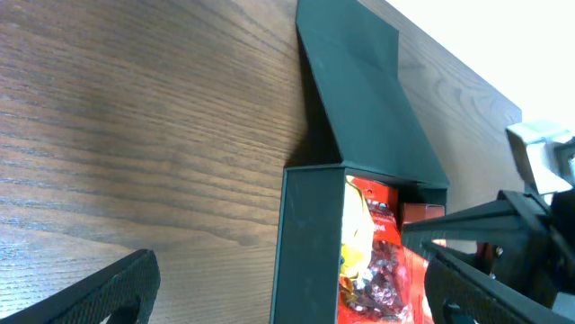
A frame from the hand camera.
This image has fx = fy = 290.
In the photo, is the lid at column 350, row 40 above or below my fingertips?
above
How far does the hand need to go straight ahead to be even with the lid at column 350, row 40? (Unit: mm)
342 mm
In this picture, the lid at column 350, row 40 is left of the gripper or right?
right
